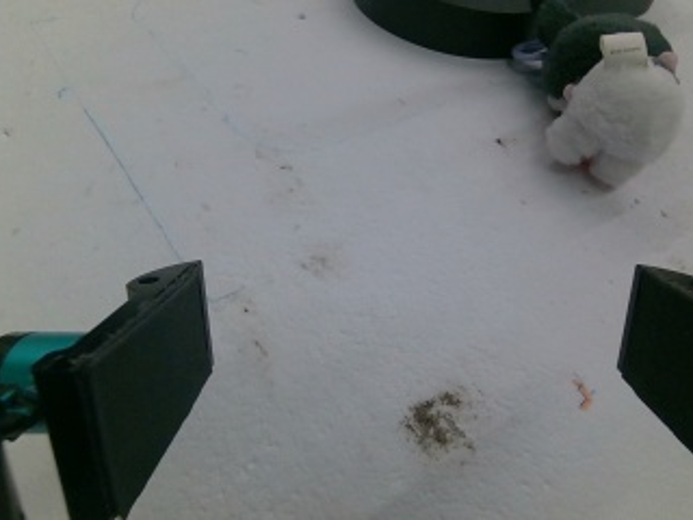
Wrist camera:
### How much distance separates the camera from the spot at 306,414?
15.0 cm

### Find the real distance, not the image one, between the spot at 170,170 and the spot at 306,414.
12.4 cm

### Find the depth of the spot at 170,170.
20.8 cm

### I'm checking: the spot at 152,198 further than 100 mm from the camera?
yes

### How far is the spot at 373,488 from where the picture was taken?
13.9 cm

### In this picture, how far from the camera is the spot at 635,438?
15.6 cm

